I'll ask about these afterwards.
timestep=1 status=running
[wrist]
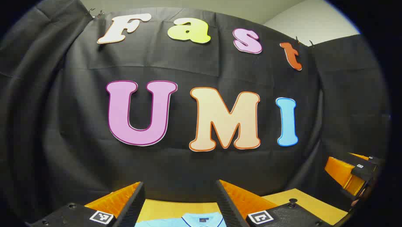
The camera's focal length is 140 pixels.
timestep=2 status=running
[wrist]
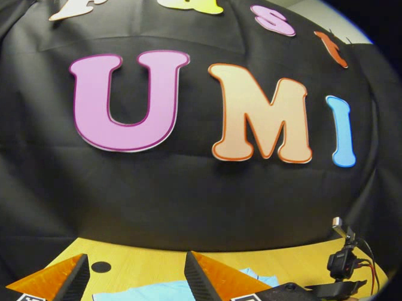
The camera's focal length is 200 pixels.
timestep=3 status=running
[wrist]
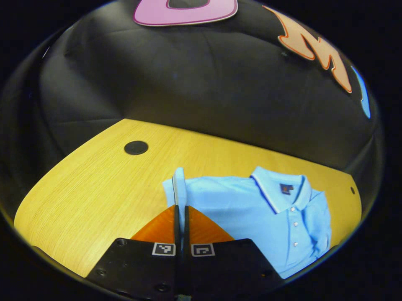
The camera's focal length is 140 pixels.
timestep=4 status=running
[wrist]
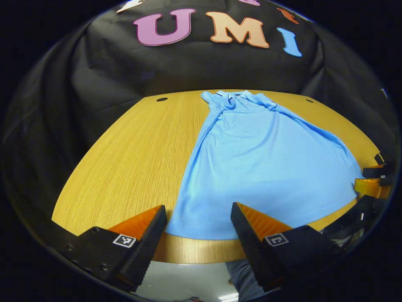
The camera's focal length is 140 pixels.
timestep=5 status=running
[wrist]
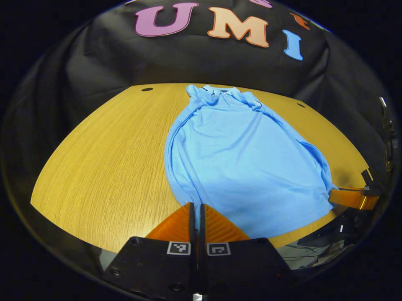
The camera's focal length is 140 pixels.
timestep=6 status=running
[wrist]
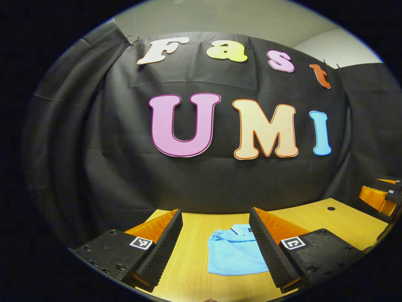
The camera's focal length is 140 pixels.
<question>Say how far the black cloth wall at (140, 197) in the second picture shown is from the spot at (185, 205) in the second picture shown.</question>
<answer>about 12 cm</answer>
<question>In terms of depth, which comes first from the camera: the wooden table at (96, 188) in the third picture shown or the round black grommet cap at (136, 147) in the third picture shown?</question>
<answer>the wooden table</answer>
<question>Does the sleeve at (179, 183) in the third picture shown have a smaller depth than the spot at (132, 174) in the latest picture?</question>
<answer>yes</answer>
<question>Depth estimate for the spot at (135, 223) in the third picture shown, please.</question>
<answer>about 13 cm</answer>
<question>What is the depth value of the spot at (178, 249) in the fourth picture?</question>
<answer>about 11 cm</answer>
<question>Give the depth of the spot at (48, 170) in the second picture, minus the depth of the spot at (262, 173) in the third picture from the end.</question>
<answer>20 cm</answer>
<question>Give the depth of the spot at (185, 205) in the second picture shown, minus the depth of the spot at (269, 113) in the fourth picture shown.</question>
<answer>11 cm</answer>
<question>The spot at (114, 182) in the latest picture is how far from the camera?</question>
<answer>about 55 cm</answer>
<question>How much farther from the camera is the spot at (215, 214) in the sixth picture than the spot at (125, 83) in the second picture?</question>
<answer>14 cm</answer>
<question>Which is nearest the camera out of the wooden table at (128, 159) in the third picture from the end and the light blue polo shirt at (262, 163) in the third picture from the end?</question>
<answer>the light blue polo shirt</answer>
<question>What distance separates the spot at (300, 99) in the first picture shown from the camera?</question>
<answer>about 66 cm</answer>
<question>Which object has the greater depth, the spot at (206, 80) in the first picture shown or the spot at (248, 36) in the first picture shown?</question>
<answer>the spot at (248, 36) in the first picture shown</answer>
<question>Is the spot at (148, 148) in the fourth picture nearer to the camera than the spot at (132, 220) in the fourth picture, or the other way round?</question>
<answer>the spot at (132, 220) in the fourth picture</answer>
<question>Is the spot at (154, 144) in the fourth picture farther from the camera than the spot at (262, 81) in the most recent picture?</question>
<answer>no</answer>
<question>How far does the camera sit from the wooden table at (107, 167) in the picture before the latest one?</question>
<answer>about 18 cm</answer>
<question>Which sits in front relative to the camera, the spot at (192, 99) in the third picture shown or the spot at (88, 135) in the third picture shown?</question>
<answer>the spot at (192, 99) in the third picture shown</answer>
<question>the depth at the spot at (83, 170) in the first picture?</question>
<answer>about 44 cm</answer>
